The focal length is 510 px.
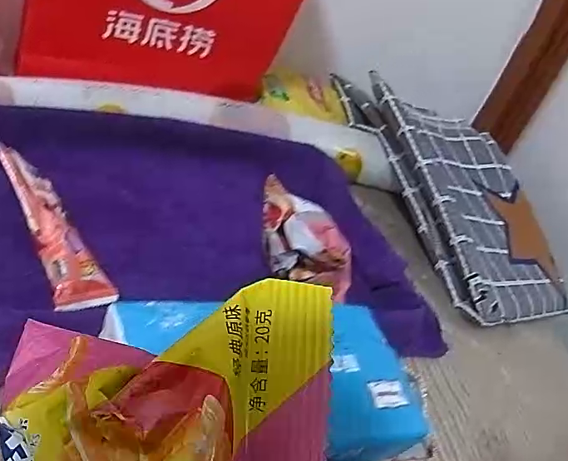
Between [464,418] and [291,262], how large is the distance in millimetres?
185

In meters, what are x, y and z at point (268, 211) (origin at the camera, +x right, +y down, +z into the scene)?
(-0.010, -0.012, 0.330)

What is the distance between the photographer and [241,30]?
44.5 cm

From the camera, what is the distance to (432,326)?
0.390m

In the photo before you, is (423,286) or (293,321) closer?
(293,321)

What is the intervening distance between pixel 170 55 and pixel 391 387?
337 millimetres

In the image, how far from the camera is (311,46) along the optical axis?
24.76 inches

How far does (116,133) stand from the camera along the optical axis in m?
0.387

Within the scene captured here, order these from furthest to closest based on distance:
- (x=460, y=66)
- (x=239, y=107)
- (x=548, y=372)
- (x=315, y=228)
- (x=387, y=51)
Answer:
(x=460, y=66) > (x=387, y=51) > (x=548, y=372) > (x=239, y=107) > (x=315, y=228)

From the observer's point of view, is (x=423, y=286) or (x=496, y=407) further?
(x=423, y=286)

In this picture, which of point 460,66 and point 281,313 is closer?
point 281,313

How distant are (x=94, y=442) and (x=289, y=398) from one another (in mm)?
39

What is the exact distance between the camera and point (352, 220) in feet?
1.422

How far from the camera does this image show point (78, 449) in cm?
8.2

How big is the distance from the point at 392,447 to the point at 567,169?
64.7cm

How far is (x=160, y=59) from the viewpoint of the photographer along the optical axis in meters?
0.437

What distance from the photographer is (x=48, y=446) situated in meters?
0.081

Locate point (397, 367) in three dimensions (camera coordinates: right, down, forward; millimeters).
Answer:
(64, 71, 269)

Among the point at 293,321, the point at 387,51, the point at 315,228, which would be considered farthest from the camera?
the point at 387,51

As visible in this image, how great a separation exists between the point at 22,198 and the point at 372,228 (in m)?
0.270

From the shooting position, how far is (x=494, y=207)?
0.626 metres

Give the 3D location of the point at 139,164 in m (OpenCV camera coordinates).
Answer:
(-0.112, -0.055, 0.396)

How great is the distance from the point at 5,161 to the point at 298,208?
7.10 inches
